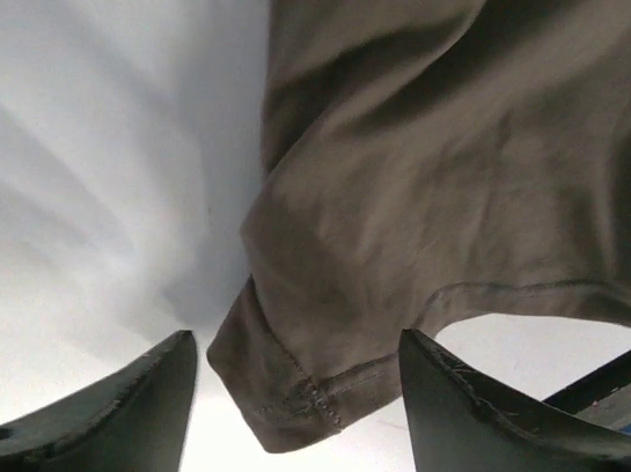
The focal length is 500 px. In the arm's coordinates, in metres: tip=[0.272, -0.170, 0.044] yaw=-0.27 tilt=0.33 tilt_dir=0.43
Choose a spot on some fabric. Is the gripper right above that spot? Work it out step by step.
Fabric: at (494, 130)
Where the gripper would land: (289, 321)
Offset right in the picture: about 0.071 m
Offset up in the picture: about 0.049 m
Picture right, in the arm's axes = (cos(yaw), sin(yaw)) = (cos(-0.27), sin(-0.27)) = (0.964, -0.267)
Picture up, in the arm's axes = (-sin(yaw), cos(yaw)) = (0.267, 0.964)
Move = offset right * picture right + offset up * picture up = 0.071 * (0.964, -0.267) + 0.049 * (0.267, 0.964) = (0.082, 0.028) m
New position = tip + move = (0.272, -0.170) + (0.082, 0.028) = (0.354, -0.142) m
Distance to move = sqrt(0.082^2 + 0.028^2) = 0.087 m
Lined up (within 0.02 m)? 0.087 >= 0.02, so no
